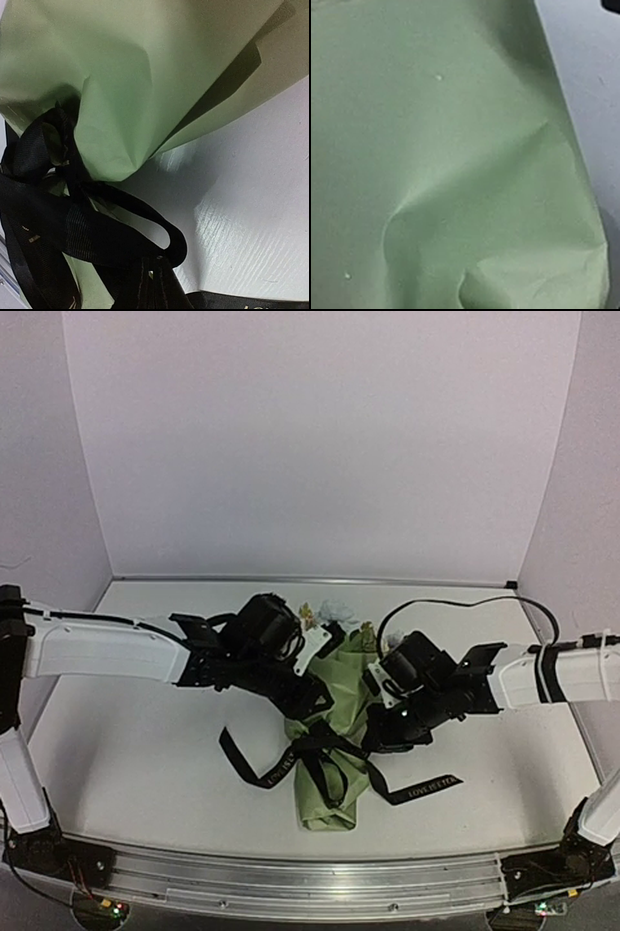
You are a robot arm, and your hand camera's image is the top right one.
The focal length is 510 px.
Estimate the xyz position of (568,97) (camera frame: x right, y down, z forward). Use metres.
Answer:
(0.048, -0.027, 0.235)

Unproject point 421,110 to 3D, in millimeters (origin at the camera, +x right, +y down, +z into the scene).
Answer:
(-10, -10, 113)

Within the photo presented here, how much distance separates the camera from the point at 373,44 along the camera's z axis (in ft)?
0.373

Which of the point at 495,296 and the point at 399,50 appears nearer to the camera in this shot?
the point at 399,50

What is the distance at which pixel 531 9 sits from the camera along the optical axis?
12.6 centimetres

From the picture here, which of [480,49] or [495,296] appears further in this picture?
[495,296]

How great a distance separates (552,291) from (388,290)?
0.194 ft

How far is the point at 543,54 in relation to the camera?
0.423ft

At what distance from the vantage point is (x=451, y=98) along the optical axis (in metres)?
0.115

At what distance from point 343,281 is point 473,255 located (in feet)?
0.144

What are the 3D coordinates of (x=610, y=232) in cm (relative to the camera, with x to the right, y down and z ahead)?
(6.4, 3.6, 22.2)

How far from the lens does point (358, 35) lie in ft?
0.373

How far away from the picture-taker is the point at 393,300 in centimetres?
11.3

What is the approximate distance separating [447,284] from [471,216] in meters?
0.025

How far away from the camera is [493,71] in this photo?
119mm

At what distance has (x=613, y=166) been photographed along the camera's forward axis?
229mm

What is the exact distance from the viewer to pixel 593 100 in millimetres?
235

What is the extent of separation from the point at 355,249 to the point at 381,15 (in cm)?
5.3

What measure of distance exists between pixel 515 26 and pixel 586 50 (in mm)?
129

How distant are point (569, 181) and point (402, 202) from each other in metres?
0.052
